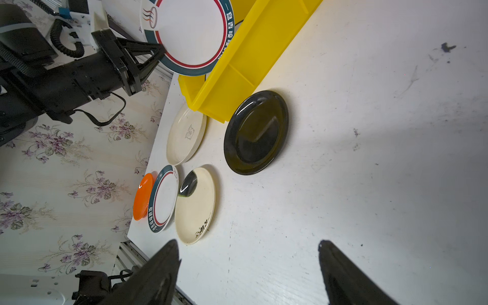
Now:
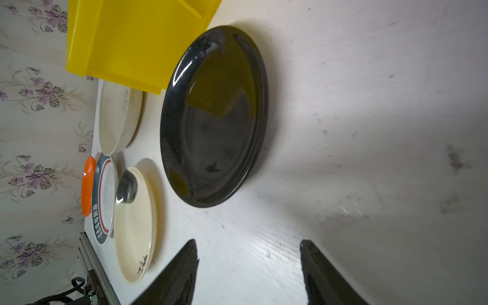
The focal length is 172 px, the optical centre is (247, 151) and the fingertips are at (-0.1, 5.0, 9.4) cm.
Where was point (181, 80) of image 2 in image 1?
[242, 112]
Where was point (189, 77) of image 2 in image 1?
[246, 112]
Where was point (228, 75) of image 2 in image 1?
[268, 111]
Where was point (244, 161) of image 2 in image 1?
[275, 149]
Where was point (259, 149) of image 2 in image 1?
[283, 142]
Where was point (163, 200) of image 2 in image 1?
[219, 186]
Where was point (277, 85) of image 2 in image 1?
[292, 114]
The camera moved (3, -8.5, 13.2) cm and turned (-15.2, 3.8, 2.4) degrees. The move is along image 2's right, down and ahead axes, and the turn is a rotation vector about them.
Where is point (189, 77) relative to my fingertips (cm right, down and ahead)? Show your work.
Same point in image 1: (246, 112)
Lens distortion: small
Without the rotation = (246, 112) rotated by (15.2, -3.8, -2.4) degrees = (231, 60)
Parallax in x = 231 - 189 = 42 px
Pixels from centre = 231 - 247 = -16 px
Depth = (focal length * move right - pixels from centre * move ahead) / parallax = (172 * 3 - (-16) * 13.2) / 42 = (516 - (-211.2)) / 42 = 727.2 / 42 = 17.3 cm
Right of the camera ≈ -5.8 cm
Down from the camera ≈ -6.9 cm
Offset = (right, down, depth) - fingertips = (-5.8, -6.9, 17.3) - (-0.1, 5.0, 9.4) = (-5.7, -11.9, 7.9) cm
Would closing now pinch that exact spot? no
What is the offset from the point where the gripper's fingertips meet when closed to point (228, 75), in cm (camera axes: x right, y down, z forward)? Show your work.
Same point in image 1: (268, 111)
Lens distortion: small, but non-square pixels can throw off triangulation
Depth by eye ≈ 15.0 cm
Right of the camera ≈ -1.6 cm
Down from the camera ≈ -6.2 cm
Offset = (right, down, depth) - fingertips = (-1.6, -6.2, 15.0) - (-0.1, 5.0, 9.4) = (-1.5, -11.2, 5.6) cm
Would closing now pinch that exact spot? no
